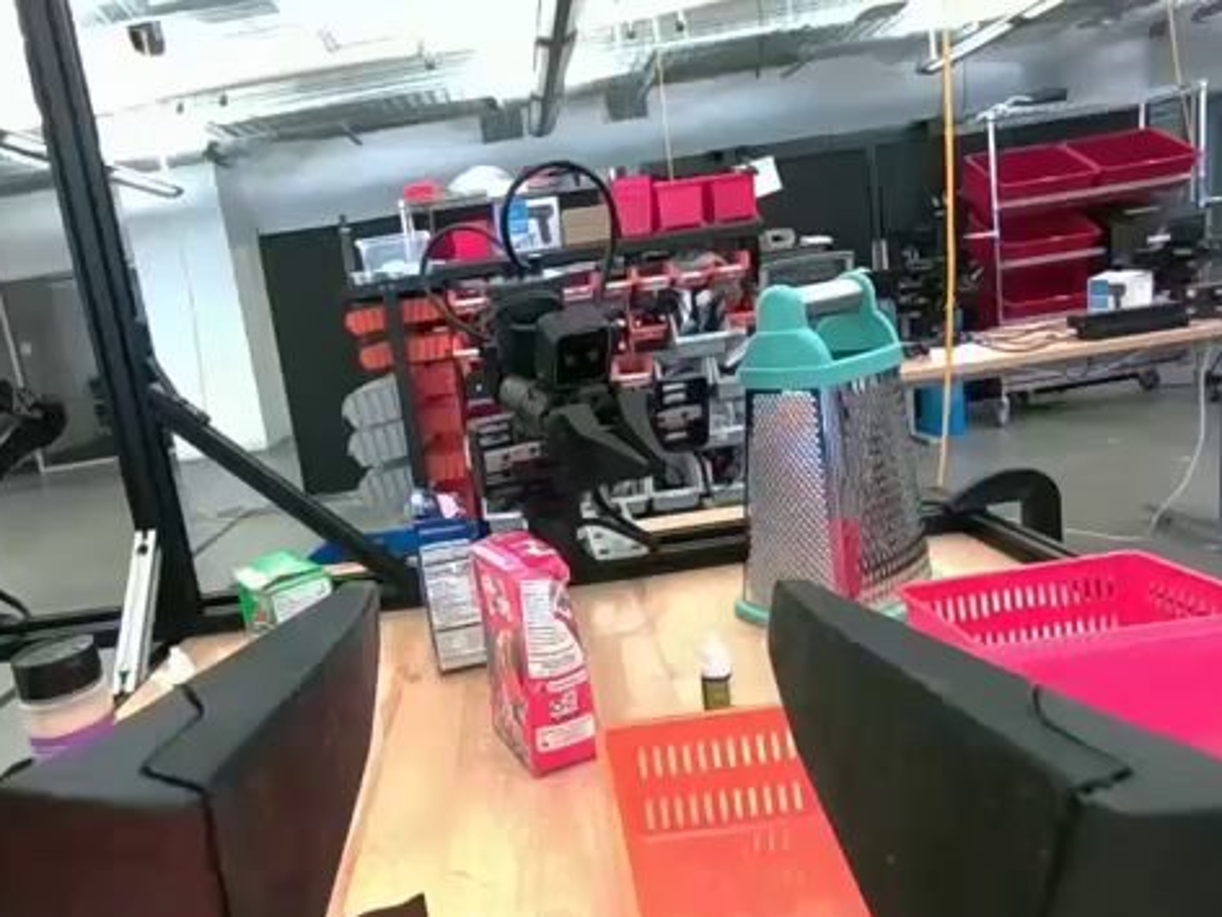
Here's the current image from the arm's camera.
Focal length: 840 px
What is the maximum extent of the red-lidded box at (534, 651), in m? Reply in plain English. Estimated 0.136 m.
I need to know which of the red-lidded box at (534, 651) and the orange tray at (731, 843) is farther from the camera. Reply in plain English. The red-lidded box, by depth.
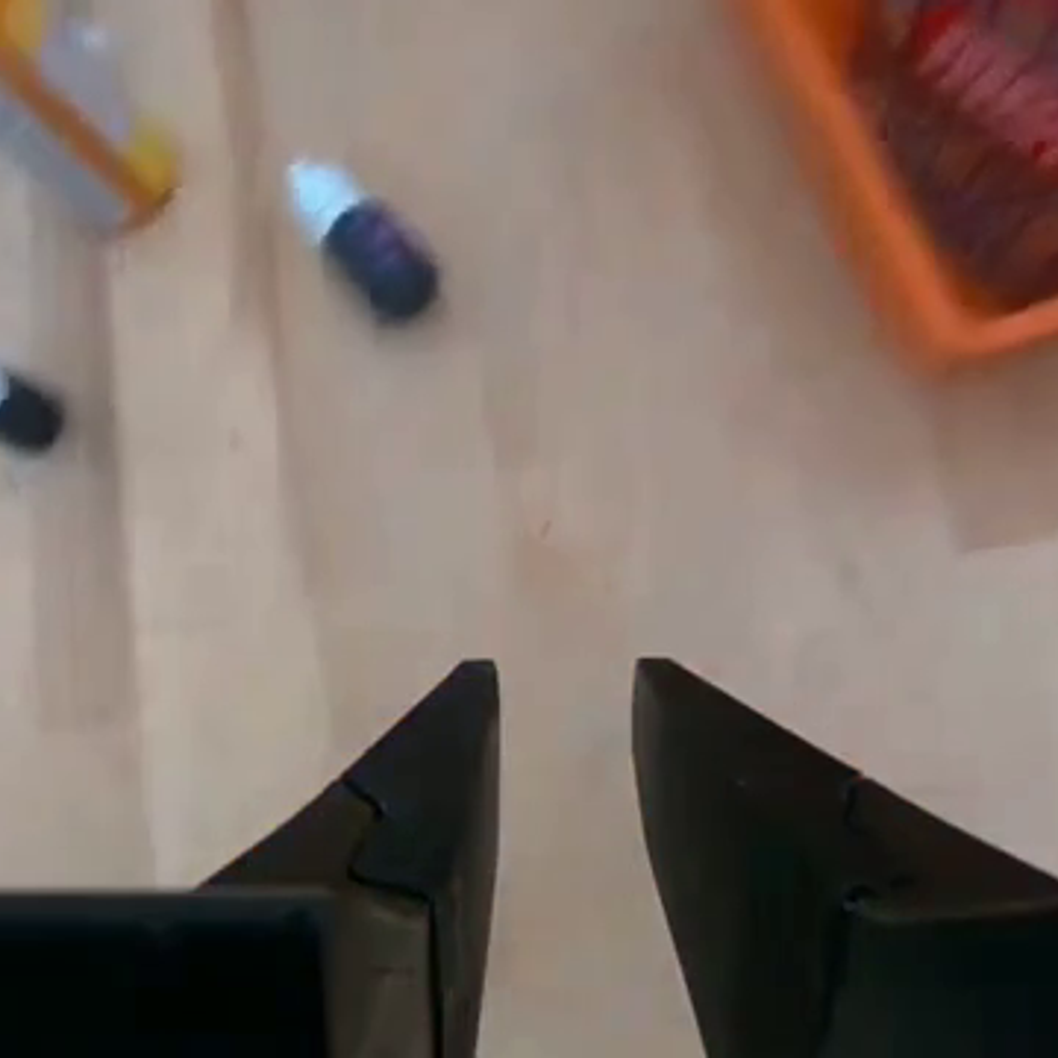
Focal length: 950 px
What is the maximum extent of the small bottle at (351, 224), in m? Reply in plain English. Estimated 0.049 m.
